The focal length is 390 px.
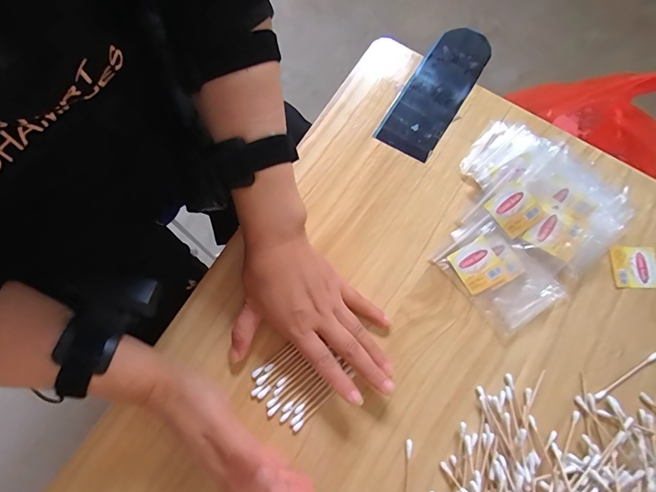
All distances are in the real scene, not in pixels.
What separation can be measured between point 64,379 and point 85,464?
0.415 ft

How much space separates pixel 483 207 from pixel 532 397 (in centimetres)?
17.4

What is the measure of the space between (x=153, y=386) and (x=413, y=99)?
365mm

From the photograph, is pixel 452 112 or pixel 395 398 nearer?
pixel 395 398

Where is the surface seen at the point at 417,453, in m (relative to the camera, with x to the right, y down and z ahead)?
(0.075, 0.177, 0.337)

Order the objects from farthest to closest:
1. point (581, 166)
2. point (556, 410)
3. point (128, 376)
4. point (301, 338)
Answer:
point (581, 166) → point (556, 410) → point (301, 338) → point (128, 376)

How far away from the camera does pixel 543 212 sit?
38.5 cm

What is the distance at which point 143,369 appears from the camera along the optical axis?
0.872 feet

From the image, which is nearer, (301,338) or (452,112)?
(301,338)

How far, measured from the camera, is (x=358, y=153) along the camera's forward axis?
15.78 inches

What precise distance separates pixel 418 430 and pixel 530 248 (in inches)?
7.69

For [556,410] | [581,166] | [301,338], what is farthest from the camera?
[581,166]

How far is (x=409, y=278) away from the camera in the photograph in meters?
0.372

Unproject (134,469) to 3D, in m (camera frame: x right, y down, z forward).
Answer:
(-0.167, 0.192, 0.320)

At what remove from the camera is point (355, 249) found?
1.231 ft

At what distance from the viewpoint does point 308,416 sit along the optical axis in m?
0.337

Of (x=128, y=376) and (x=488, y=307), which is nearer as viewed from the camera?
(x=128, y=376)

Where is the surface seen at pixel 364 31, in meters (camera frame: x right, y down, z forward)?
(0.096, -0.579, 1.058)

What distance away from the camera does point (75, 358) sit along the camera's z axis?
0.247m

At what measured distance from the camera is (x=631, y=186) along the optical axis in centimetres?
40.7

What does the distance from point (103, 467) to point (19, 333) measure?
15.7 centimetres

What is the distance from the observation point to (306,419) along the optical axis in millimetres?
336

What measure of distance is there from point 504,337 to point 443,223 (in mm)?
117
